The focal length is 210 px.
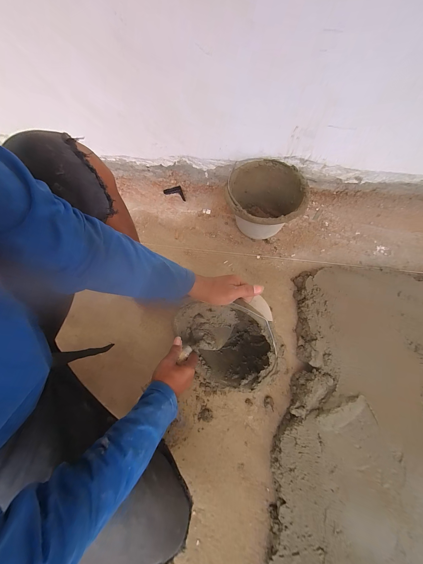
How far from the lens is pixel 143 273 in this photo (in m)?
0.34

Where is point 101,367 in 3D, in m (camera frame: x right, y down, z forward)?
(-0.317, 0.247, 0.609)

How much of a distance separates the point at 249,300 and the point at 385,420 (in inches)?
18.65

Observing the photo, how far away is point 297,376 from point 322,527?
0.28 metres

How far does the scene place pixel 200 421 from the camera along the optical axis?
21.43 inches

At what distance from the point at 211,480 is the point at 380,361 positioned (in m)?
0.52

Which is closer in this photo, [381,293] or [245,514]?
[245,514]

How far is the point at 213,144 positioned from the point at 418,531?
114.6 cm

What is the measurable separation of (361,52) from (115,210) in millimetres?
704

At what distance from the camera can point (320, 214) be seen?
0.83 meters

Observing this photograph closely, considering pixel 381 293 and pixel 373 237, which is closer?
pixel 381 293

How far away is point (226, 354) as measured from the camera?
588 millimetres

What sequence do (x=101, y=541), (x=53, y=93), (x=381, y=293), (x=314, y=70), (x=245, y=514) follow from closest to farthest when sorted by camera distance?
(x=101, y=541), (x=245, y=514), (x=314, y=70), (x=381, y=293), (x=53, y=93)

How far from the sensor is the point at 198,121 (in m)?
0.73

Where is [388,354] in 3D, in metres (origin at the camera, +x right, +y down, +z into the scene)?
(0.478, 0.196, 0.567)

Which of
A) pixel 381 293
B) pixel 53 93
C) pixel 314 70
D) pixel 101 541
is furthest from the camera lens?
pixel 53 93

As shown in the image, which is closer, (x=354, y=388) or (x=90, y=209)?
(x=90, y=209)

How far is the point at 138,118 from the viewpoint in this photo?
2.519 ft

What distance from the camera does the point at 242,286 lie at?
0.39 meters

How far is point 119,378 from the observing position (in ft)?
1.94

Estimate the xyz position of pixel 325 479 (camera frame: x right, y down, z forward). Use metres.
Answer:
(0.248, 0.430, 0.457)

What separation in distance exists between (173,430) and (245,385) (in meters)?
0.23

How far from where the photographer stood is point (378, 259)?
742 mm
